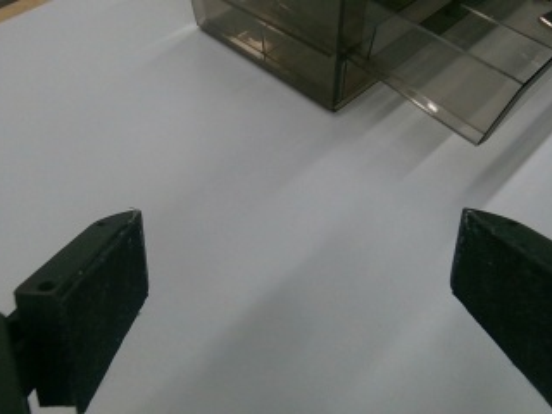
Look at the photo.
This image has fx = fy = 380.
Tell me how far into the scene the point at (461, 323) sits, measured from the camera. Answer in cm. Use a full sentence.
From the lens, the point at (461, 323) is about 14.7 centimetres away.
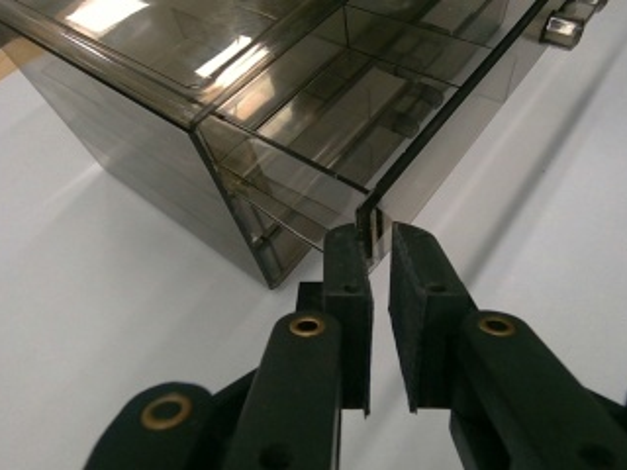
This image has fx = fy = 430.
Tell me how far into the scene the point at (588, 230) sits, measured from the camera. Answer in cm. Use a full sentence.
From the lens, the point at (588, 230) is about 19.7 centimetres away.
